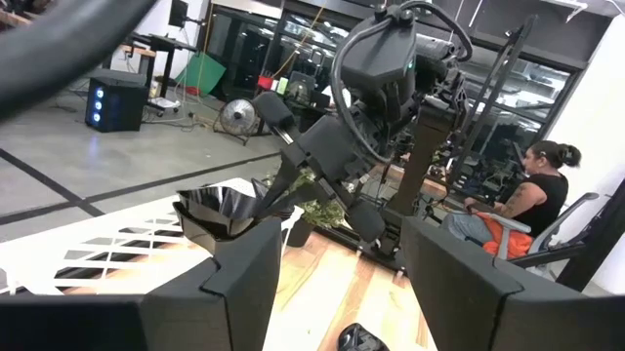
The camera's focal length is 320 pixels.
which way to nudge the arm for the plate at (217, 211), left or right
left
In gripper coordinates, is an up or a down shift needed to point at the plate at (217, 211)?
down
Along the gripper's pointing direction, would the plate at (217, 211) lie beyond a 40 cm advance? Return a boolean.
false
